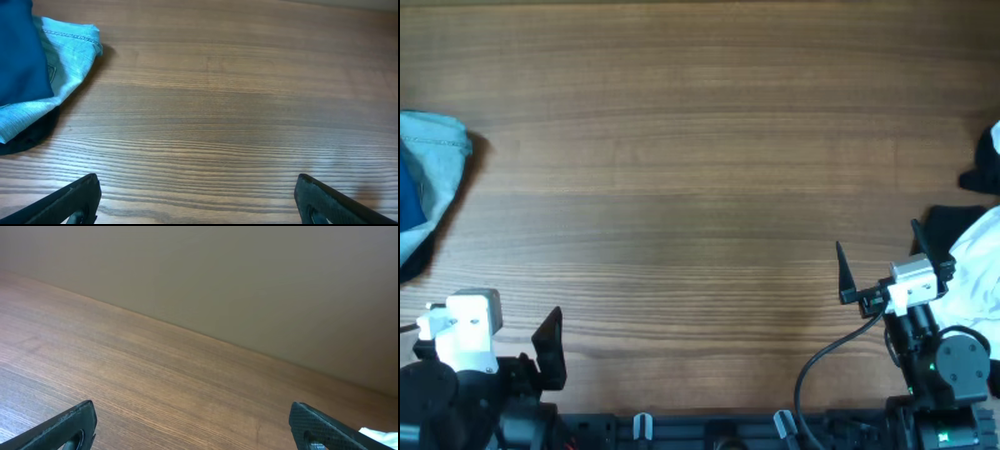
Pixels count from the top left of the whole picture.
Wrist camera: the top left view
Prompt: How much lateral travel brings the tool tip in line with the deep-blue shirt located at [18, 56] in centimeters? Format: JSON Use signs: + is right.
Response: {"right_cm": -29.2}

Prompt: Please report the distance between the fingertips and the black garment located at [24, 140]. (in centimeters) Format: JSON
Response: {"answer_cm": 36.4}

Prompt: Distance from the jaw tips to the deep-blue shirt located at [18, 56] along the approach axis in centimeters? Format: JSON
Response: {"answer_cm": 25.8}

